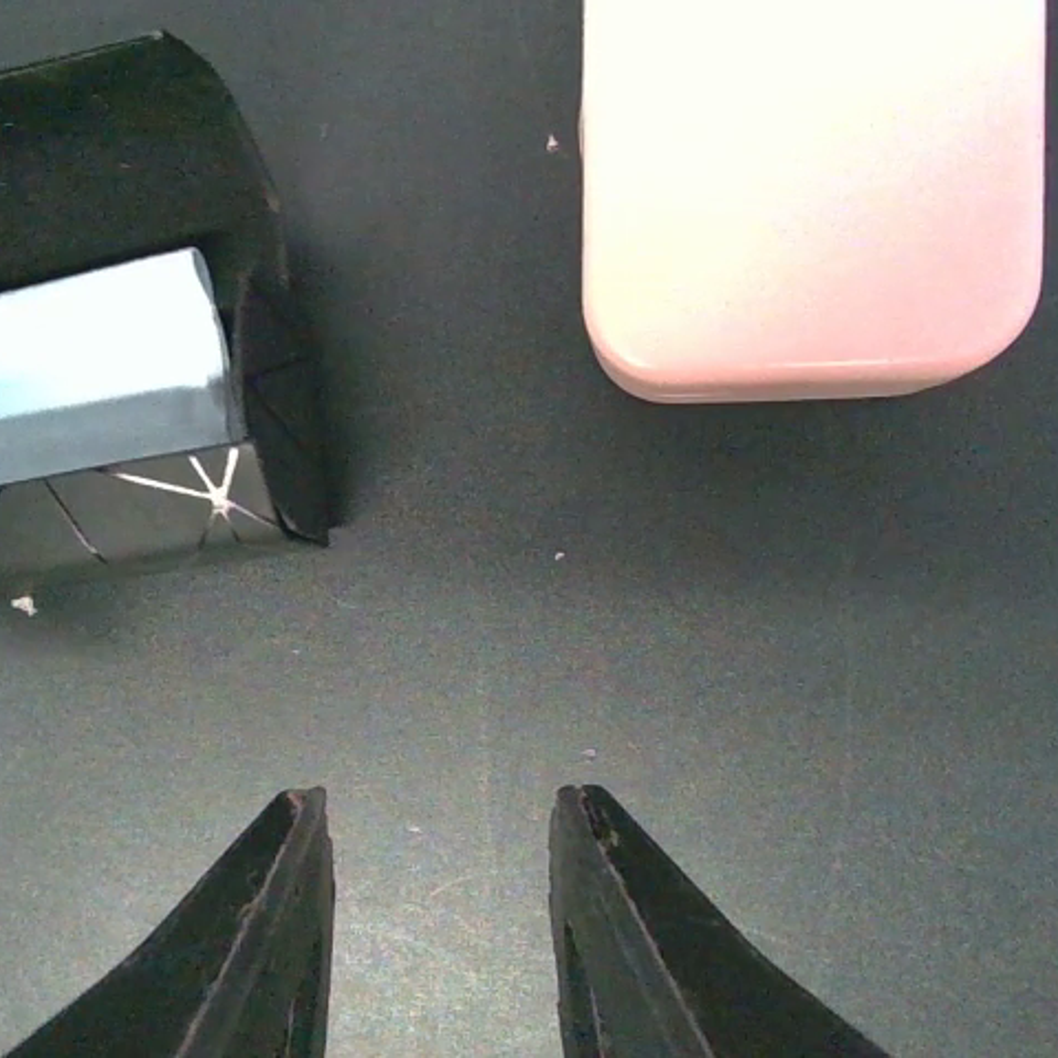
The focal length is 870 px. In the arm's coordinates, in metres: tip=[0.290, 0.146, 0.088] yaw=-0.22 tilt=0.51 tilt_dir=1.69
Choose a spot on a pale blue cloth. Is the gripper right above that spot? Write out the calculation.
Pale blue cloth: pixel (9, 375)
Going straight down, the gripper lands at: (513, 706)
Offset right in the image ≈ -0.110 m
Offset up in the image ≈ 0.071 m
Image right, in the arm's axes = (cos(yaw), sin(yaw)) = (cos(-0.22), sin(-0.22)) = (0.976, -0.218)
Image up, in the arm's axes = (-sin(yaw), cos(yaw)) = (0.218, 0.976)
Move = offset right * image right + offset up * image up = -0.110 * (0.976, -0.218) + 0.071 * (0.218, 0.976) = (-0.092, 0.093) m
Goal = tip + move = (0.290, 0.146) + (-0.092, 0.093) = (0.198, 0.239) m
Distance to move = sqrt((-0.092)^2 + 0.093^2) = 0.131 m
Lined up (within 0.02 m)? 0.131 >= 0.02, so no
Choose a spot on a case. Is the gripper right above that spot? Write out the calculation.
Case: pixel (9, 221)
Going straight down, the gripper lands at: (513, 706)
Offset right in the image ≈ -0.097 m
Offset up in the image ≈ 0.097 m
Image right, in the arm's axes = (cos(yaw), sin(yaw)) = (cos(-0.22), sin(-0.22)) = (0.976, -0.218)
Image up, in the arm's axes = (-sin(yaw), cos(yaw)) = (0.218, 0.976)
Move = offset right * image right + offset up * image up = -0.097 * (0.976, -0.218) + 0.097 * (0.218, 0.976) = (-0.074, 0.116) m
Goal = tip + move = (0.290, 0.146) + (-0.074, 0.116) = (0.216, 0.262) m
Distance to move = sqrt((-0.074)^2 + 0.116^2) = 0.138 m
Lined up (within 0.02 m)? 0.138 >= 0.02, so no
